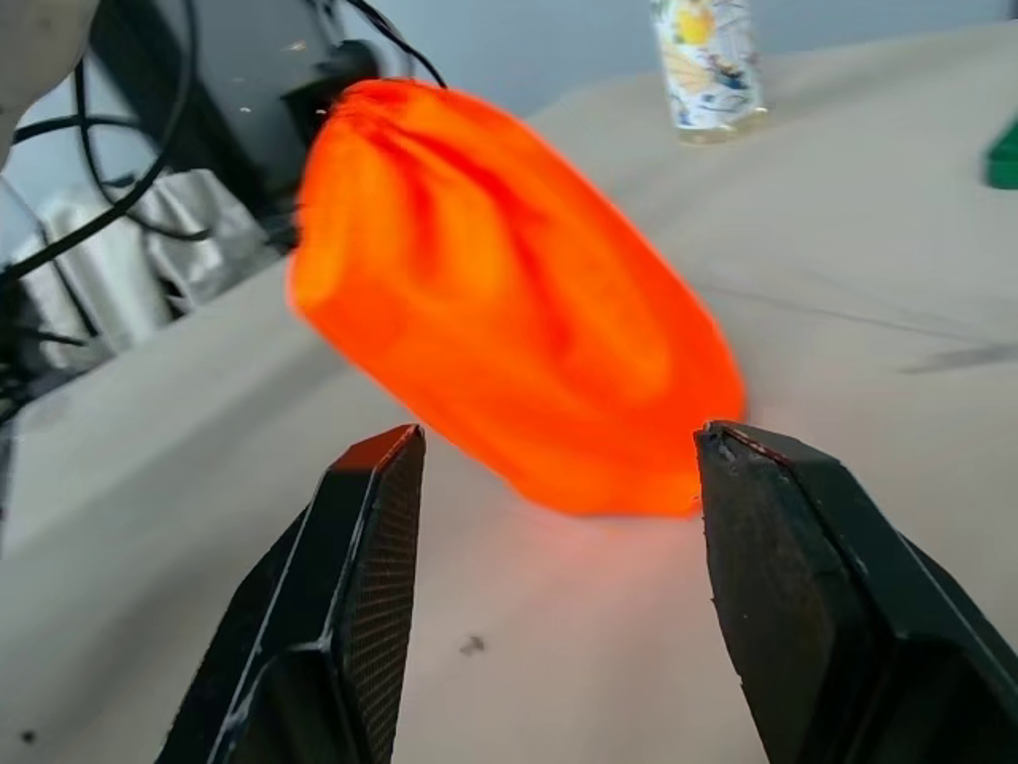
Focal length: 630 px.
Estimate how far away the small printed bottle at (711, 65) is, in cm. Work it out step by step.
True size: about 6.5 cm
Edge pixels: (663, 73), (756, 59)
Apparent size = sqrt((756 - 663)^2 + (73 - 59)^2) = 94 px
Distance = focal length * true size / apparent size = 630 * 6.5 / 94 = 43.6 cm
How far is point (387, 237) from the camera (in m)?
0.171
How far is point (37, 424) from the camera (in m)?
0.567
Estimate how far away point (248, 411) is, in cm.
41.0
